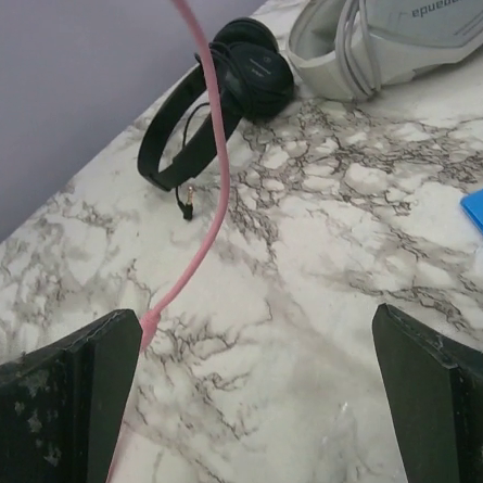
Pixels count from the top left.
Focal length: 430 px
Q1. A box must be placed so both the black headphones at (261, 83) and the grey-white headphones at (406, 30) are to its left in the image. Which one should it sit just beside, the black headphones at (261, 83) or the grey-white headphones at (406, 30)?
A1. the grey-white headphones

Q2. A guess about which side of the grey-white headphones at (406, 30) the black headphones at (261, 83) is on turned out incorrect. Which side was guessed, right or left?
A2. right

